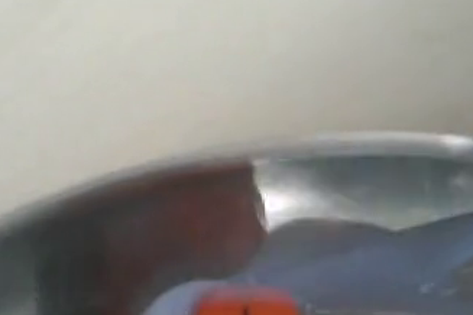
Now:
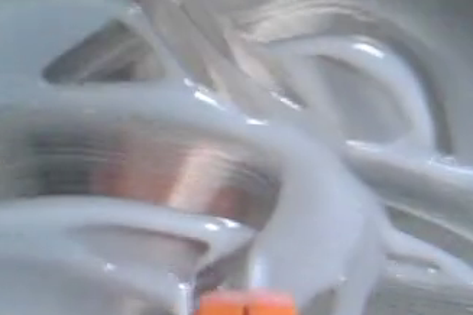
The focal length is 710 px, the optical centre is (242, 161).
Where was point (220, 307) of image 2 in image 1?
moved
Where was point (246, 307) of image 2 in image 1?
moved
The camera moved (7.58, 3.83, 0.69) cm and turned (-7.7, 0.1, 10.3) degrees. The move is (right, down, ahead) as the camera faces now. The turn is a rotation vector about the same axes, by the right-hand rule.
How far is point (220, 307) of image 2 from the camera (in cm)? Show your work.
Same point in image 1: it moved, so can't triangulate
Depth by eye ≈ 11.1 cm
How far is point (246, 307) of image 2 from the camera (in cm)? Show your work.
Same point in image 1: it moved, so can't triangulate
Depth by eye ≈ 11.1 cm
